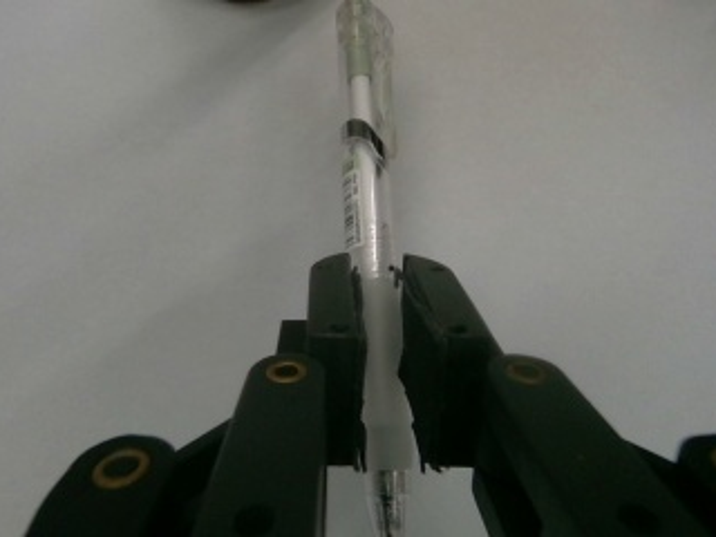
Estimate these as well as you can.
- What's the depth of the pen at pixel (365,191) in this frame?
A: 7 centimetres
B: 10 centimetres
- B: 10 centimetres
- How far away from the viewer does the spot at (251,86) sit?
A: 27 centimetres
B: 43 centimetres
C: 17 centimetres
D: 69 centimetres
- C: 17 centimetres
- What's the straight distance from the pen at pixel (365,191) over to the spot at (397,300)? Measure in cm. A rough figure will do.
- 2 centimetres
- Tell me the distance from the camera to the spot at (303,403).
A: 4 centimetres
B: 6 centimetres
C: 2 centimetres
D: 3 centimetres
- B: 6 centimetres
- Taking the spot at (397,300) as the reference, how far behind it is the spot at (600,86) in depth?
A: 9 centimetres
B: 5 centimetres
- A: 9 centimetres
- What distance is the spot at (667,32) from the camera at?
A: 87 centimetres
B: 20 centimetres
C: 33 centimetres
D: 53 centimetres
- B: 20 centimetres
- Of the two, the spot at (486,318) and the spot at (524,74), which is closest to the camera?
A: the spot at (486,318)
B: the spot at (524,74)
- A: the spot at (486,318)
